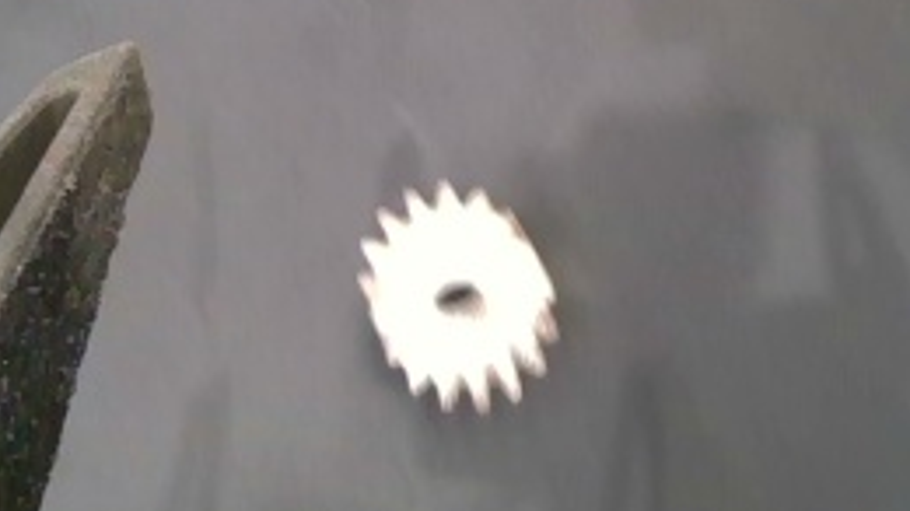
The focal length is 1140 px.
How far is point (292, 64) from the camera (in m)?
0.282
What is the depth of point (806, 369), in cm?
26.4
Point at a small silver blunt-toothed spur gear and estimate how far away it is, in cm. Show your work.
Pixel: (453, 281)
Endpoints: (430, 205), (490, 387)
Apparent size = √((490 − 430)² + (387 − 205)²) = 192 px
Physical size ≈ 4.3 cm
Depth = focal length × physical size / apparent size = 1140 × 4.3 / 192 = 25.5 cm
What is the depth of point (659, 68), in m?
0.268
